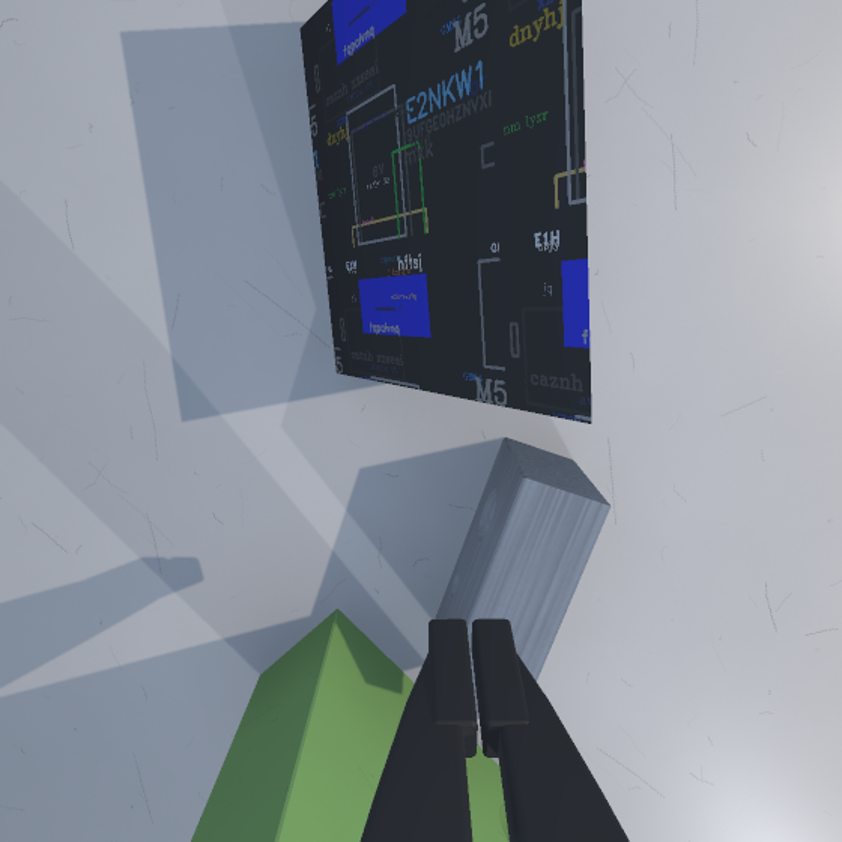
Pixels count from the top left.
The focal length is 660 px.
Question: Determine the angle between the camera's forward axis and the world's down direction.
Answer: 12 degrees

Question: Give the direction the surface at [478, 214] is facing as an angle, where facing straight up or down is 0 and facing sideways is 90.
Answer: 59 degrees

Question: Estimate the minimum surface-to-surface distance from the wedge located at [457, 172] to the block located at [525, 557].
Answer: 2 cm

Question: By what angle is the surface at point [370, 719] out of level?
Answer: 90 degrees

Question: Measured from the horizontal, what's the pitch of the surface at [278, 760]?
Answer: 90 degrees

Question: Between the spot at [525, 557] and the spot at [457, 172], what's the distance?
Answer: 9 cm

